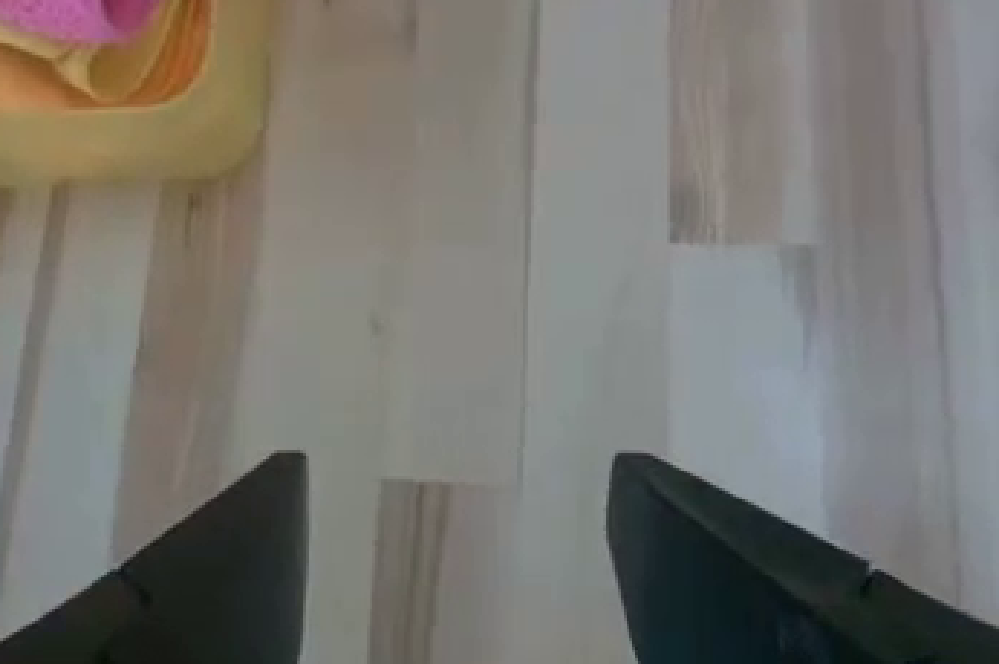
To shove the cloth located at (108, 70) toward the middle of the image, which side of it do you press on, right or left? Answer: Left.
If one sentence says the cloth located at (108, 70) is not left of centre and another says the cloth located at (108, 70) is not right of centre, which sentence is correct, the first or the second? Answer: The second.
